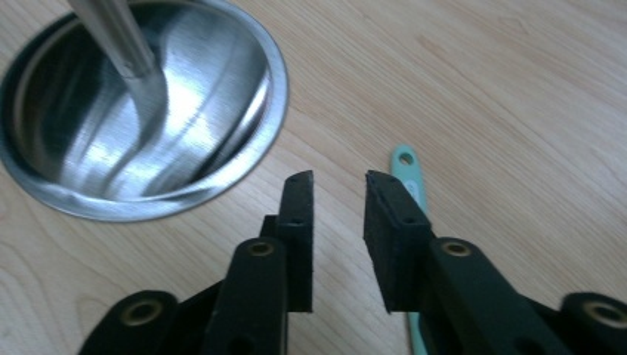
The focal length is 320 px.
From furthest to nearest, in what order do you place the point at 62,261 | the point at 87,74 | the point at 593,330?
the point at 87,74, the point at 62,261, the point at 593,330

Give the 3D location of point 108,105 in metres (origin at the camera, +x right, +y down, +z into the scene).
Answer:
(-0.105, -0.037, 0.164)

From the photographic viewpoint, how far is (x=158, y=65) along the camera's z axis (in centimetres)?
16.2

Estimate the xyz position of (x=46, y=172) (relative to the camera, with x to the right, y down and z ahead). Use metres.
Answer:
(-0.123, -0.002, 0.147)

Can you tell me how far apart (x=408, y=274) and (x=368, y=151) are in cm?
9.7

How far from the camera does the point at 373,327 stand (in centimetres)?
13.3

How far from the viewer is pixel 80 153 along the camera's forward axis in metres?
0.15

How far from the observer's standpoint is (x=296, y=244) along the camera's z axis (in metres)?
0.07

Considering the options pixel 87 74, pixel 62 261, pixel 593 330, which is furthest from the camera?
pixel 87 74

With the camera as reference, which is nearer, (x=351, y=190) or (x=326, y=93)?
(x=351, y=190)

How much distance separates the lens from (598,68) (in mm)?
201

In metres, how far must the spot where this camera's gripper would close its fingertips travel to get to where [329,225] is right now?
0.04

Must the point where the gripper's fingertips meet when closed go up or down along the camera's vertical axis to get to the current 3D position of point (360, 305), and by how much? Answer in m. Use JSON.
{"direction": "down", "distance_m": 0.048}

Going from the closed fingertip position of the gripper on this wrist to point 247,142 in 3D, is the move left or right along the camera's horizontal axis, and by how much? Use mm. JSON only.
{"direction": "left", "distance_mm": 41}

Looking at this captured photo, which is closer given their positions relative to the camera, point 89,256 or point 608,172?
point 89,256

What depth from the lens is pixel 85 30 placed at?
0.18 m

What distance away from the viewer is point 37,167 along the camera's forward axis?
14.8 centimetres

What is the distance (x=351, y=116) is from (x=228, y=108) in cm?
6.5

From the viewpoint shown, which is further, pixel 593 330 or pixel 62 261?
pixel 62 261

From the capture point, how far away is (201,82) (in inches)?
6.84

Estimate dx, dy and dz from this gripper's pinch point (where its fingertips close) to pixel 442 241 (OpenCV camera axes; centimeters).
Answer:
(2.1, 0.8, -4.0)

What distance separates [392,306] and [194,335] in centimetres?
4.6

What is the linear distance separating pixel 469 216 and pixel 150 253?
0.15 metres

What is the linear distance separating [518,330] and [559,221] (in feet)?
0.47

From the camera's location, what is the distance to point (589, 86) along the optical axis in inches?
7.67

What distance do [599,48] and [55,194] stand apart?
1.060ft

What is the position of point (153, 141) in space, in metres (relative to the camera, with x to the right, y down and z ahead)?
(-0.079, -0.018, 0.158)
